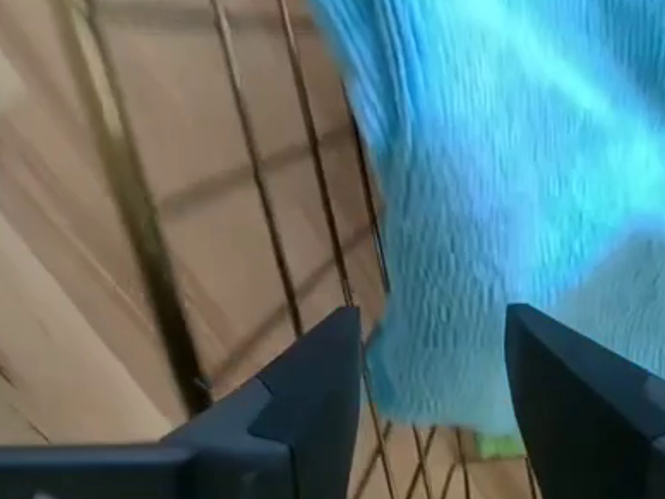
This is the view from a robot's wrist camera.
Which is more close to camera, the surface at [48, 232] or the light blue towel near [617, 146]? Answer: the light blue towel near [617, 146]
the depth at the surface at [297, 379]? (in inches) Say it as you would aloud. Answer: three inches
nearer the camera? the surface at [172, 79] or the surface at [566, 299] Answer: the surface at [566, 299]
How much deeper does the surface at [189, 378] sit in the image than the surface at [617, 83]? (in inches) Say it as you would aloud. Answer: three inches
How much distance separates the camera from the surface at [194, 36]? (in inches) Say it as you would aloud. Answer: eight inches
